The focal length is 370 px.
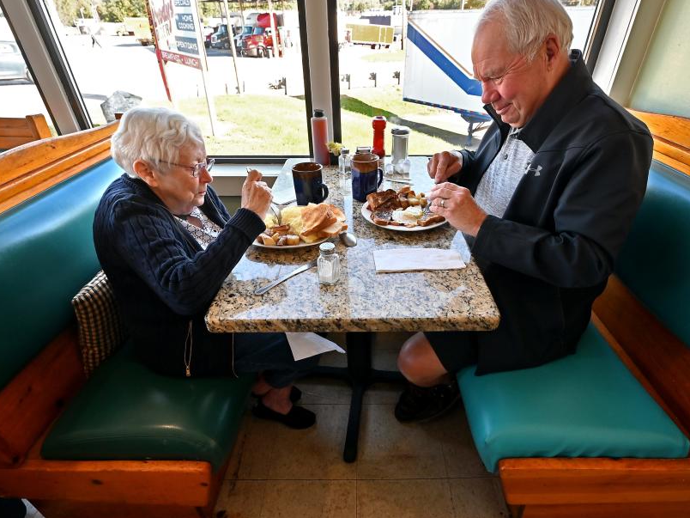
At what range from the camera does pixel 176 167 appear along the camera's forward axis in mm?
1034

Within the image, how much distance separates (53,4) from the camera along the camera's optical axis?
2.03 meters

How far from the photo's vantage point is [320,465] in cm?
144

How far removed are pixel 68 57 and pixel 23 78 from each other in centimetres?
30

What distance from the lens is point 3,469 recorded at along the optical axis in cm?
104

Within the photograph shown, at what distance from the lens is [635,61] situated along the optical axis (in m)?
1.71

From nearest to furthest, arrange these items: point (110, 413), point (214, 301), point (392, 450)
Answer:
1. point (214, 301)
2. point (110, 413)
3. point (392, 450)

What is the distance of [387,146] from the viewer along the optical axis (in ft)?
7.28

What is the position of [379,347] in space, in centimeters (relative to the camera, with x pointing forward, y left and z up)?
(196, -18, -47)

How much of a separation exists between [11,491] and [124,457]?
0.36 metres

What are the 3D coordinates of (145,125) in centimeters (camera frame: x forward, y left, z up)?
(99, 53, 36)

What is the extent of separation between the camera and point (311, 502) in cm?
133

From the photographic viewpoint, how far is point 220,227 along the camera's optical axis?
137cm

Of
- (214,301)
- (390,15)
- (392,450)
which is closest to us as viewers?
(214,301)

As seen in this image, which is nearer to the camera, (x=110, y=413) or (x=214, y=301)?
(x=214, y=301)

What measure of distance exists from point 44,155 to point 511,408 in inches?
67.1

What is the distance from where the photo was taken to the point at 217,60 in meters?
2.18

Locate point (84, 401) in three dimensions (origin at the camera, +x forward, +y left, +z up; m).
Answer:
(1.10, 0.77, -0.42)

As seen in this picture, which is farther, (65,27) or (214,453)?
(65,27)

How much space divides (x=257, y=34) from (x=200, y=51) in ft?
1.18

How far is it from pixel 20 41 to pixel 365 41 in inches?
73.9

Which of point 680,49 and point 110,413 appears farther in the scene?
point 680,49

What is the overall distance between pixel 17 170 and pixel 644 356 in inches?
82.6
